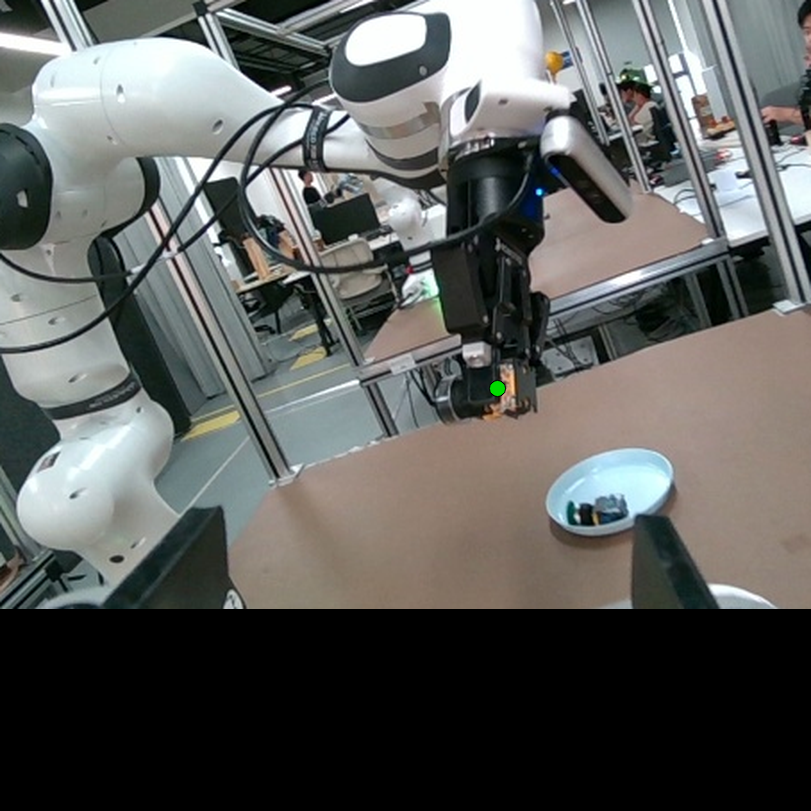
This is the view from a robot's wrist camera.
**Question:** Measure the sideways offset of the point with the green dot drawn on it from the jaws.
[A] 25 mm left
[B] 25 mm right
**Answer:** [B]

